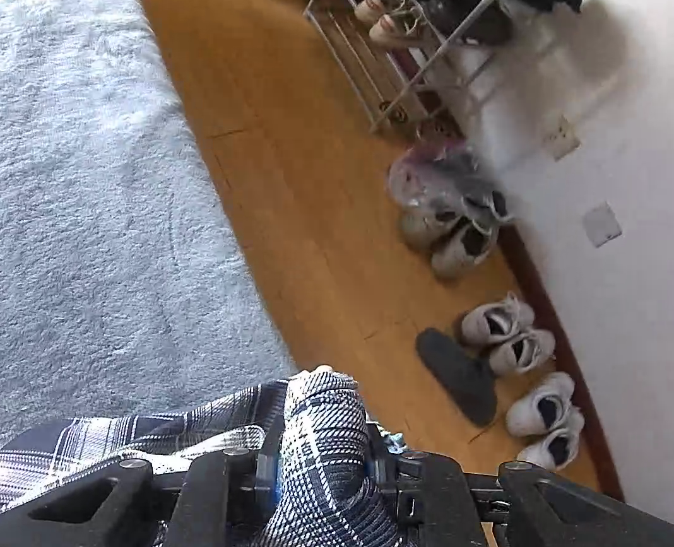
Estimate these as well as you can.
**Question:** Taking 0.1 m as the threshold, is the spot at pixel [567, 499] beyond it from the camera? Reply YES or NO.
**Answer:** NO.

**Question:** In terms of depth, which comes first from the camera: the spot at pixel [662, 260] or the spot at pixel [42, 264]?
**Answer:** spot at pixel [42, 264]

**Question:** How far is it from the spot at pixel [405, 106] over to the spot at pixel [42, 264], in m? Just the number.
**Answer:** 1.04

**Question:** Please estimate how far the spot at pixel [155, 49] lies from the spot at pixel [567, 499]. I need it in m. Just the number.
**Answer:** 0.48

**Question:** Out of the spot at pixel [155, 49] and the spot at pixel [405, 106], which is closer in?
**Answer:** spot at pixel [155, 49]

